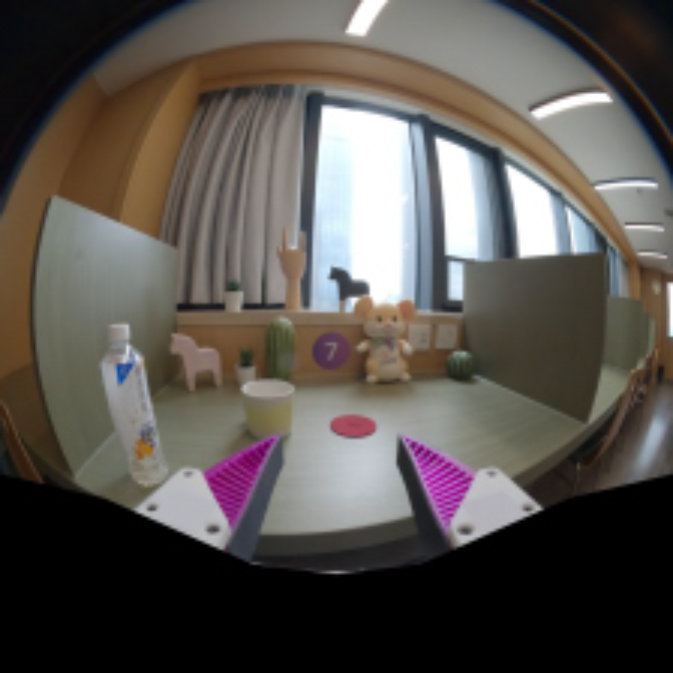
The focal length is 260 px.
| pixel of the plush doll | (389, 347) |
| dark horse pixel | (350, 289) |
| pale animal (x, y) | (199, 362) |
